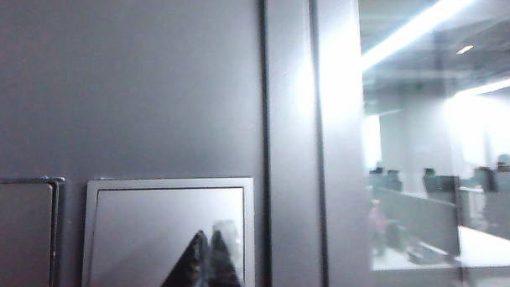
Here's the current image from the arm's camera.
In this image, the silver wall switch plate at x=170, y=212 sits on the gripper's left.
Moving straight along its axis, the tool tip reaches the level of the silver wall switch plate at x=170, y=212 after 6.9 centimetres.
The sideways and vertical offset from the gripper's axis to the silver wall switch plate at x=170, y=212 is 3.1 centimetres to the left and 7.2 centimetres down.
